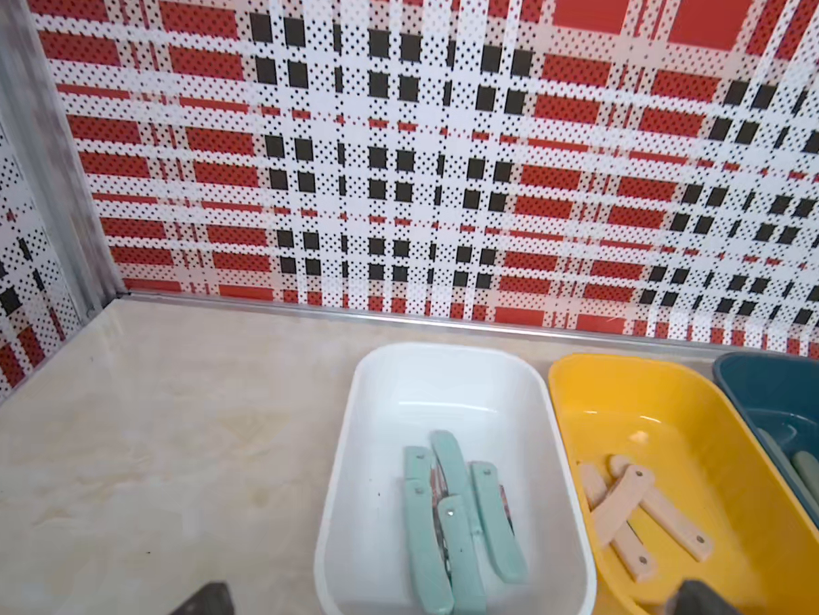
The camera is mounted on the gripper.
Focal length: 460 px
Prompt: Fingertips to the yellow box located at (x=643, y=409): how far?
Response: 0.419 metres.

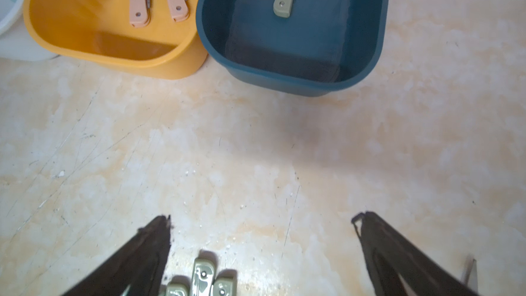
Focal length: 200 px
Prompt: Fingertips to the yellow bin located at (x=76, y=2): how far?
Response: 0.306 metres.

